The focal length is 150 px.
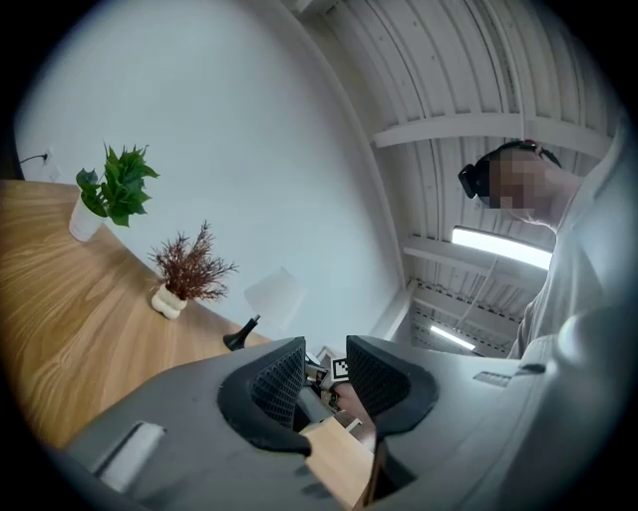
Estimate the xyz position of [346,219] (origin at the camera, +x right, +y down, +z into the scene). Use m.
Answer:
(0.280, -0.382, 1.530)

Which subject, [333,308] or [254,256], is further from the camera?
[333,308]

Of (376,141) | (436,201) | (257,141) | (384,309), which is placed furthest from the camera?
(384,309)

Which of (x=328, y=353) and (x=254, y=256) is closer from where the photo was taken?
(x=254, y=256)

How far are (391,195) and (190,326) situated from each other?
2179 millimetres

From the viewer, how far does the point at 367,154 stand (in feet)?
4.766

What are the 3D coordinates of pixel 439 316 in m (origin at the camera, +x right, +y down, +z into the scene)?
(2.849, 1.463, 2.888)

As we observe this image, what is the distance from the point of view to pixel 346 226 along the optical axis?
5.086 feet

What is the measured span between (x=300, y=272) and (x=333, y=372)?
1023 mm

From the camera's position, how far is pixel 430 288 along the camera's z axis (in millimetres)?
2745

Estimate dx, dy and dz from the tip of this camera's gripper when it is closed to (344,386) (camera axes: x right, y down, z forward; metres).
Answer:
(0.063, 0.321, 0.236)

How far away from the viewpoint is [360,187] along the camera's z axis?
156.2 centimetres

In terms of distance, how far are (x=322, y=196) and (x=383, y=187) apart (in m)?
0.857

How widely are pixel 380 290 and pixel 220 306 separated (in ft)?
7.036

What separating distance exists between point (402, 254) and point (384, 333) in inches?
54.88

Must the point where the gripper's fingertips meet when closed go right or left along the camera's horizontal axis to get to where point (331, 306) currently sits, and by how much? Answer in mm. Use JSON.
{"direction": "right", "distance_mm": 130}

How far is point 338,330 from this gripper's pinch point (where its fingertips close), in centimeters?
200.6

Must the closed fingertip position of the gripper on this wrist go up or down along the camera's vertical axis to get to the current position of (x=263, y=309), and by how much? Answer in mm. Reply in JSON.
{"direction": "down", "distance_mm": 129}

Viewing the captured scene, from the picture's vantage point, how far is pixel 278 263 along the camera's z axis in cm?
120.4

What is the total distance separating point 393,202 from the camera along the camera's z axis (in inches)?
71.41

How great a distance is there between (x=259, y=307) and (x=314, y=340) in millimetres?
1460

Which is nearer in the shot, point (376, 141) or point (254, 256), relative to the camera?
point (254, 256)

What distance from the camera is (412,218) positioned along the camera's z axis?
2.128m

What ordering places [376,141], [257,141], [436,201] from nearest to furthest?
[257,141]
[376,141]
[436,201]

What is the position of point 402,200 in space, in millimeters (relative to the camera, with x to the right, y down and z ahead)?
(1195, -804, 1947)

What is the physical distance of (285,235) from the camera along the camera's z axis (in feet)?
3.881

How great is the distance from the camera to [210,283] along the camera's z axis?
0.405m
